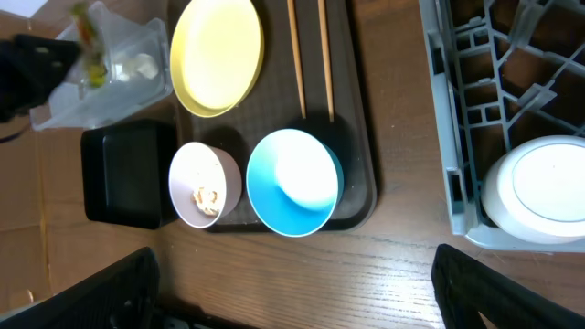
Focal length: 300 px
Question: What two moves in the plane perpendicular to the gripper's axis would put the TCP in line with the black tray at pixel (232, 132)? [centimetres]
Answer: 8.6 left / 6.8 down

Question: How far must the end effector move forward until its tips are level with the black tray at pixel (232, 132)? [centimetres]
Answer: 34.0

